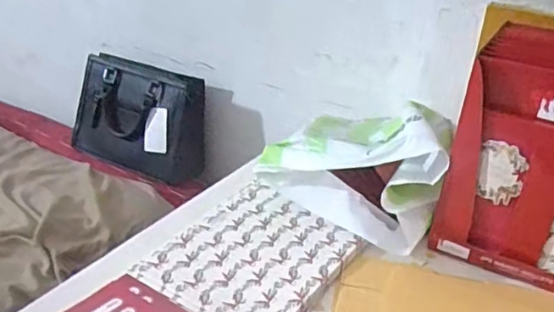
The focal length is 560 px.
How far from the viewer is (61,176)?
97.0cm

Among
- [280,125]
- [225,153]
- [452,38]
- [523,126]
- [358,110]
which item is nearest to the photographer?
[523,126]

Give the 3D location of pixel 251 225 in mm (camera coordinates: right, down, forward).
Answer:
(-32, 86, 692)

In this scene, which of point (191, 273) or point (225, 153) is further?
point (225, 153)

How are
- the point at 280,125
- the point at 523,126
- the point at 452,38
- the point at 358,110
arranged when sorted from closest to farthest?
the point at 523,126
the point at 452,38
the point at 358,110
the point at 280,125

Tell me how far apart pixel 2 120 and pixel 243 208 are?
2.505ft

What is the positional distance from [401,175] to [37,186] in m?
0.609

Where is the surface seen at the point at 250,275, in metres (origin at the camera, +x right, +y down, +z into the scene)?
(-0.029, 0.130, 0.607)

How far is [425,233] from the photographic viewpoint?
69.1 centimetres

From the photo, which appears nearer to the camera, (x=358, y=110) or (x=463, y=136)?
(x=463, y=136)

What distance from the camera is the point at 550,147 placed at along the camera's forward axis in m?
0.583

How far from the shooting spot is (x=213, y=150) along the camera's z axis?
1.143 m

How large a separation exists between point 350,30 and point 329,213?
0.364 metres

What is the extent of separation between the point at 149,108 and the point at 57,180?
213 millimetres

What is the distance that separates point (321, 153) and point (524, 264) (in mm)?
269

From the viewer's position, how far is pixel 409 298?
59.4 centimetres

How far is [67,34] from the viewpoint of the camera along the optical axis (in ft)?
4.810

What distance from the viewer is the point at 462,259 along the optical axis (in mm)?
669

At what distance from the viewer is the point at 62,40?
4.876ft

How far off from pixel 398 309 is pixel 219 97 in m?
0.644

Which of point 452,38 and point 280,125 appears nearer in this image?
point 452,38

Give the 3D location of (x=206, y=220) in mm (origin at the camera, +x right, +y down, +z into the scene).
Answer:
(-87, 79, 690)

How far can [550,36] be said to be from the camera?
2.372ft
